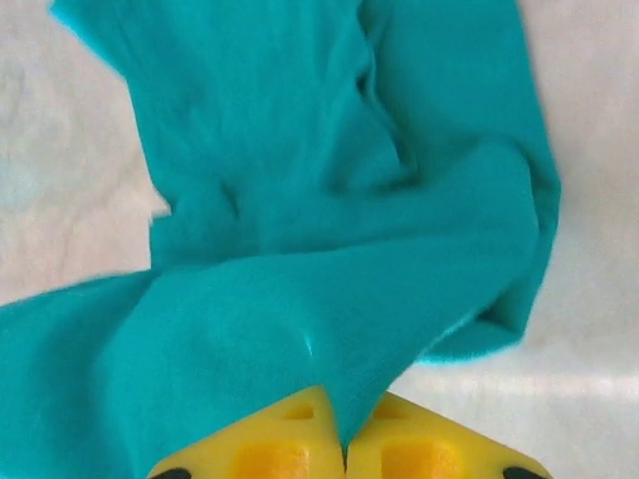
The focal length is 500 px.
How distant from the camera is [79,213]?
0.384 m

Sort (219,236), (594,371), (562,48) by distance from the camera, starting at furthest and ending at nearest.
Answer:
1. (219,236)
2. (594,371)
3. (562,48)

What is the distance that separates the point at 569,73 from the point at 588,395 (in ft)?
0.411

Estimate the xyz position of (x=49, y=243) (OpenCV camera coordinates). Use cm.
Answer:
(-23.0, 0.3, 42.7)

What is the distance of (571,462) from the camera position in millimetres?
206

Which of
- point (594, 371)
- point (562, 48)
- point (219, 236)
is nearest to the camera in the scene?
point (562, 48)

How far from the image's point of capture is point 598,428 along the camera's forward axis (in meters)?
0.196

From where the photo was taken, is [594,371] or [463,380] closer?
[594,371]

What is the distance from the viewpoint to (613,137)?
0.542 ft

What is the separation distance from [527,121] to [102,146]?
0.280 meters

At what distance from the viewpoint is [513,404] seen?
0.214 metres

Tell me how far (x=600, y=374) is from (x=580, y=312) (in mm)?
26

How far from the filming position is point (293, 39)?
227 millimetres

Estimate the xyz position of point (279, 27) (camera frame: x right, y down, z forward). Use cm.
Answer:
(-1.8, -10.0, 22.9)

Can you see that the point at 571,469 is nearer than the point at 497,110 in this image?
No

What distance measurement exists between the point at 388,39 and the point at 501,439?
18.4cm

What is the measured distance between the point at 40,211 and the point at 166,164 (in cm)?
18.9

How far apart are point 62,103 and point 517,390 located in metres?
0.349

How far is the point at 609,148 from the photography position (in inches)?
6.57

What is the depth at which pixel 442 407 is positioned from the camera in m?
0.236

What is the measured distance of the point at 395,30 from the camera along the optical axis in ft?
0.656

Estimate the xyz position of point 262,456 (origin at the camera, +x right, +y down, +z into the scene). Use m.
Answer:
(-0.008, 0.031, 0.072)

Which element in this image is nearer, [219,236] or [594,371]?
[594,371]
